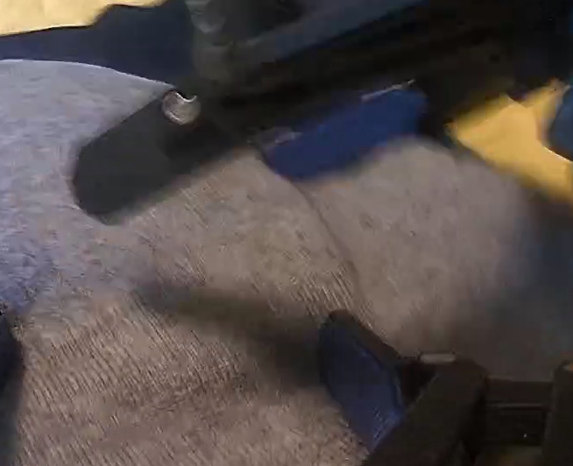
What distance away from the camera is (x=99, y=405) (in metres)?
0.128

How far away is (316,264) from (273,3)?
81mm

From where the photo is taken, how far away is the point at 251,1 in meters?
0.093

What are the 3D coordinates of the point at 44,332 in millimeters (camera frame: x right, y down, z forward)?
(-54, 23, 139)

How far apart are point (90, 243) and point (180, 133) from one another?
60mm

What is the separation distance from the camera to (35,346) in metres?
0.137

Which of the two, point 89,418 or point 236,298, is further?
point 236,298

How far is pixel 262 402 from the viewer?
13.5cm

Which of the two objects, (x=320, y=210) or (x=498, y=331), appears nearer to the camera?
(x=498, y=331)

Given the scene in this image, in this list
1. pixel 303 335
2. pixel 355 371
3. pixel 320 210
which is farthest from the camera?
pixel 320 210

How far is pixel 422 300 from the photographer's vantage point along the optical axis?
16.0 cm

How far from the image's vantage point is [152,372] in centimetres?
13.5

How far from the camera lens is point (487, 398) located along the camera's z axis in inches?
3.82

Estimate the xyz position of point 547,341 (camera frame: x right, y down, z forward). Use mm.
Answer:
(65, 27, 153)

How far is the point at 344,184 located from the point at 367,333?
6.6cm

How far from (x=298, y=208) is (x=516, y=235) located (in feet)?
0.202

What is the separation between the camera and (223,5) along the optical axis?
9.3 centimetres

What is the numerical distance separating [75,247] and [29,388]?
0.132 ft

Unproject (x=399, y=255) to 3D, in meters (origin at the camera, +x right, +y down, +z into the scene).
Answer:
(0.029, 0.006, 0.170)

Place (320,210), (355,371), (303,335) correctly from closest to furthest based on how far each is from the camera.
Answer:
(355,371) < (303,335) < (320,210)

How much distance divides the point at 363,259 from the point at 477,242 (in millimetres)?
33

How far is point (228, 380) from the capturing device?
136 millimetres
